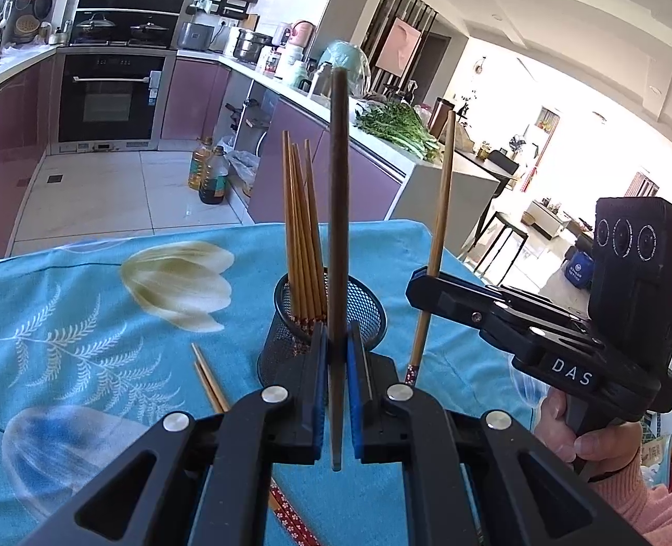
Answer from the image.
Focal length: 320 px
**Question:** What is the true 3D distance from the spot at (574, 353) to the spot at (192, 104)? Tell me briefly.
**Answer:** approx 8.2 ft

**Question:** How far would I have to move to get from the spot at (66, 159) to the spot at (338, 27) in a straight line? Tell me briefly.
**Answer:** Around 6.6 ft, point to point.

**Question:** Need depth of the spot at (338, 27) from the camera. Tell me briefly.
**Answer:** Around 4.9 ft.

